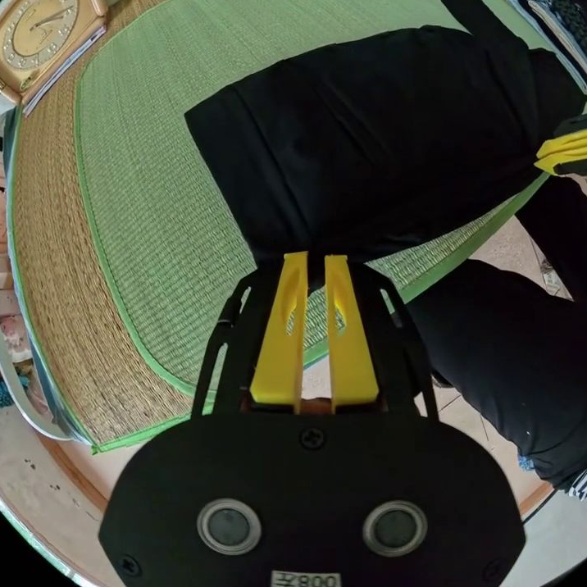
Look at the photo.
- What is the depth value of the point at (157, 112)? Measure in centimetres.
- 20.6 centimetres from the camera.
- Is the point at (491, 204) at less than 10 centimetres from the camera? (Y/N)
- N.
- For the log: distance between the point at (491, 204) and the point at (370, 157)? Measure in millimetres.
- I'd say 143 millimetres.
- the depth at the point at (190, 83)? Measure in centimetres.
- Close to 19.8 centimetres.
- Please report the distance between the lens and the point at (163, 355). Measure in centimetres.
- Depth: 23.3 centimetres.
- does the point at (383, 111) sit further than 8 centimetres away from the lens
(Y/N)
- Y.
